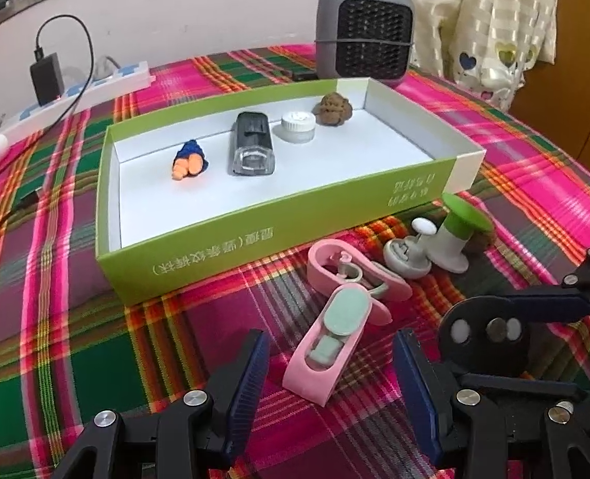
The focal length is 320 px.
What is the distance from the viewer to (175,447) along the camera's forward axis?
2.24 inches

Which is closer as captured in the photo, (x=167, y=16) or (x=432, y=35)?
(x=167, y=16)

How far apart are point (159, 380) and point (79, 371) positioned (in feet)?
0.148

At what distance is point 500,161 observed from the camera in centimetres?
25.1

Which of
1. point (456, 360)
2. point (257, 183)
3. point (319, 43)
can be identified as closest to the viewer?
point (456, 360)

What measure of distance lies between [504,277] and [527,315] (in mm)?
44

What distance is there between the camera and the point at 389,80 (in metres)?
0.334

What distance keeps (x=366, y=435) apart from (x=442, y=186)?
0.158m

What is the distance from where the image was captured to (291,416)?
0.358 feet

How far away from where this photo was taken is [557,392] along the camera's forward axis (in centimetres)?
7.1

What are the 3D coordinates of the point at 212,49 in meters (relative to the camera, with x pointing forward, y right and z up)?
(0.520, -0.168, 0.366)

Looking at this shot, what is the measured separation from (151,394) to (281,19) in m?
0.663

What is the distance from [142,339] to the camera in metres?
0.129

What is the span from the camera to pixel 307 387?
0.106 metres

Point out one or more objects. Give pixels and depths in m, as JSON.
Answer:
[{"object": "pink clip case", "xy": [331, 343], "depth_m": 0.112}, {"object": "green-walled box", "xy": [238, 240], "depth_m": 0.143}, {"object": "walnut", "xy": [333, 109], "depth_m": 0.249}, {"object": "grey-white knob", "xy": [408, 253], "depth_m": 0.146}, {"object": "orange-blue toy", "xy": [189, 163], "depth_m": 0.203}, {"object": "white jar", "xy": [298, 127], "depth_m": 0.232}]

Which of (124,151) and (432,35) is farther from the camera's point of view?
(432,35)

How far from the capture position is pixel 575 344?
0.395 feet

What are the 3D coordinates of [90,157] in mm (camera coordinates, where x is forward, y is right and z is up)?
(238, -187, 75)
